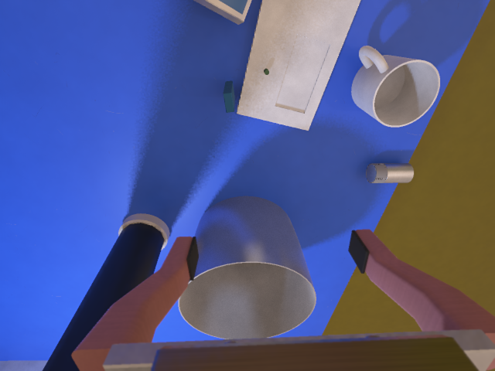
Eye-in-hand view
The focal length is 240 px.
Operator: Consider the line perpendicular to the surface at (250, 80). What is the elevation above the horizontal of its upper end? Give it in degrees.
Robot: 90
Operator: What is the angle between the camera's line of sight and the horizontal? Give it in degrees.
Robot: 57
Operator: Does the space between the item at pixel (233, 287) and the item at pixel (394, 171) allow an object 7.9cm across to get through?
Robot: Yep
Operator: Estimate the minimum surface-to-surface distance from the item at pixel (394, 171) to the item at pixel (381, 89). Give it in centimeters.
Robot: 8.4
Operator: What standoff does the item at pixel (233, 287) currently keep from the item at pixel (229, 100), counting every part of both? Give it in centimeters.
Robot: 16.7
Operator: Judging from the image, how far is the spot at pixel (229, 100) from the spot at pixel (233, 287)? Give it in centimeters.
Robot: 37.6
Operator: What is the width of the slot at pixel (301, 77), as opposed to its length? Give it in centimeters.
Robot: 4.5
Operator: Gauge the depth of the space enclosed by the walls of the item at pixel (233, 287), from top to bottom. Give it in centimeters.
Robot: 14.7
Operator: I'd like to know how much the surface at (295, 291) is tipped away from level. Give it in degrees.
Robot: 89
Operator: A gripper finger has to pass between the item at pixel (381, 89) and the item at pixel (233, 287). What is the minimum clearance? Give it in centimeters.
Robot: 20.2
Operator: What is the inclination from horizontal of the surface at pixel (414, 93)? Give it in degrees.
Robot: 89
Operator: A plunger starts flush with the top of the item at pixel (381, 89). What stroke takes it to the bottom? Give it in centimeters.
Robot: 6.5
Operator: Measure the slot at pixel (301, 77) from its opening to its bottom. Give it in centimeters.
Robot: 0.4
